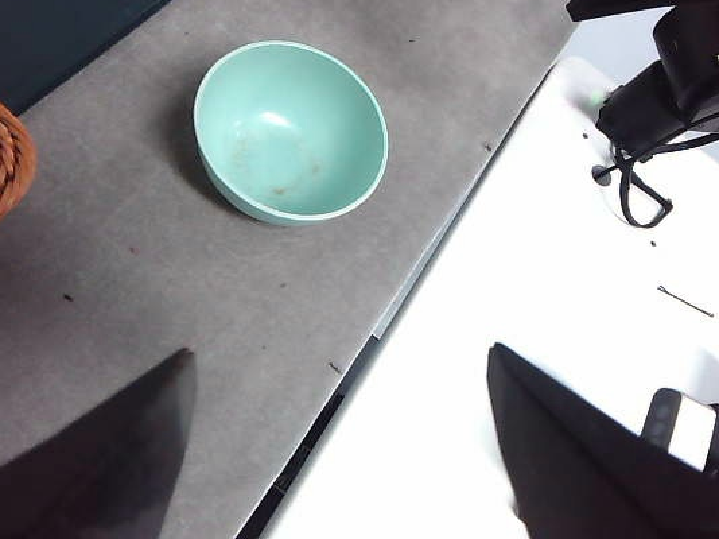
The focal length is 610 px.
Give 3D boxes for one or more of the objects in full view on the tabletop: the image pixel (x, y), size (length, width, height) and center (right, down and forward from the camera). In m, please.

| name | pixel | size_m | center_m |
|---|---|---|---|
| mint green bowl | [287, 132] | [0.119, 0.117, 0.052] | [-0.048, -0.080, 0.386] |

